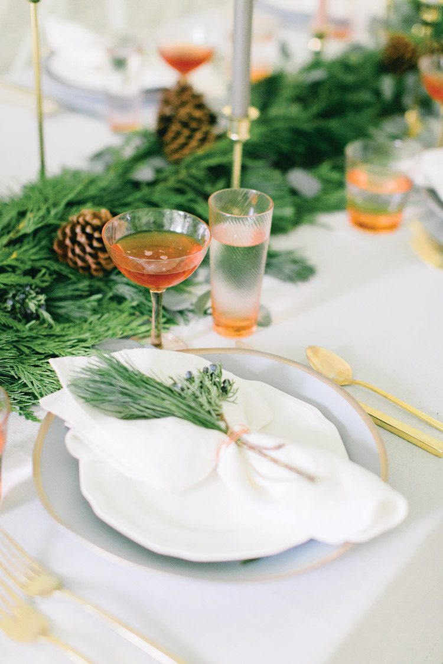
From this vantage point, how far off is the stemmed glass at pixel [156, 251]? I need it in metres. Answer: 0.942 m
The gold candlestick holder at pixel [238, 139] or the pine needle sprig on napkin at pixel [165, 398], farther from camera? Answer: the gold candlestick holder
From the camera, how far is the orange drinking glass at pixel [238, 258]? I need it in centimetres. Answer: 97.3 cm
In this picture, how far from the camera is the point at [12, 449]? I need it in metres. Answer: 0.847 m
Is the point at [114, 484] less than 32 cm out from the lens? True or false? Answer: false
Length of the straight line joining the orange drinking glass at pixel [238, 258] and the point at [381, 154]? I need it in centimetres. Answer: 36.9 cm
